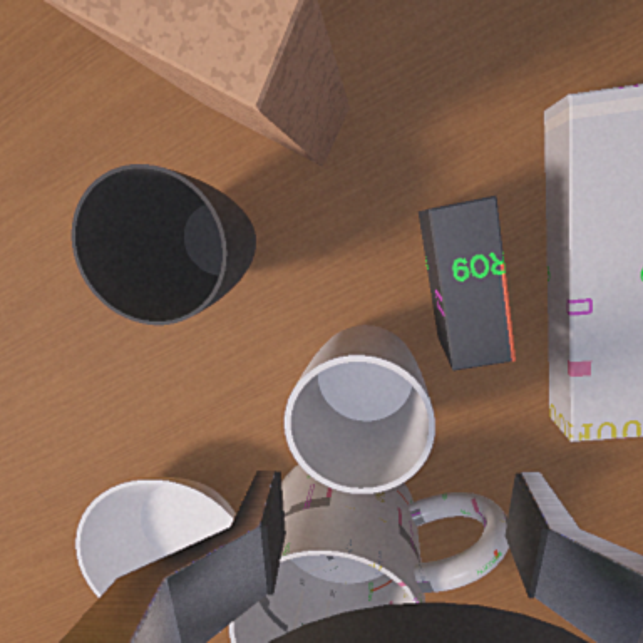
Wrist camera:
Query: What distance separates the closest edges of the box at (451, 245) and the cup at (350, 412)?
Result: 11 mm.
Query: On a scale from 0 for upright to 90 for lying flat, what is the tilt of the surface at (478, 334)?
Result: 90 degrees.
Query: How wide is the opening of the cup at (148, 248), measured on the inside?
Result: 46 mm.
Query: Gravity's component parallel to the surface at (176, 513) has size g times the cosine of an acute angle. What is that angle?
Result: 90 degrees.
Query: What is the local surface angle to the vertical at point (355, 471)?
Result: 1 degree.
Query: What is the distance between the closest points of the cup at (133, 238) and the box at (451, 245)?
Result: 63 mm.
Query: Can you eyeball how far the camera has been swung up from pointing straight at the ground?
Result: 16 degrees.
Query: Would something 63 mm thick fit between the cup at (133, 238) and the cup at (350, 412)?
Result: No.
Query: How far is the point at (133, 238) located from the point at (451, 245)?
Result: 116 mm.
